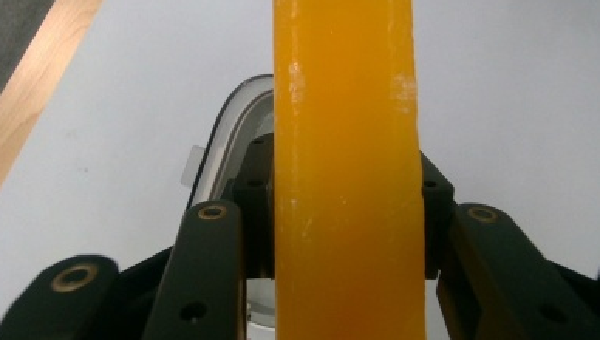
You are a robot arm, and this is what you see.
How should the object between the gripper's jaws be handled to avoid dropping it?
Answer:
Keep a firm, steady grip.
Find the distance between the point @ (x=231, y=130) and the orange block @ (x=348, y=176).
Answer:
0.135m
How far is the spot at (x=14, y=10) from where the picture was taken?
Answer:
1.027m
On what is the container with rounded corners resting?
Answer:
On a white surface.
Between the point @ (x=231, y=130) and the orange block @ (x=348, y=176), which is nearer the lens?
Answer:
the orange block
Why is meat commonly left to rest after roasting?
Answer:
To help it retain its juices.
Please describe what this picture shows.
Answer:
A robotic gripper holds an orange block in front of a partly hidden container with rounded corners, which rests on a white surface.
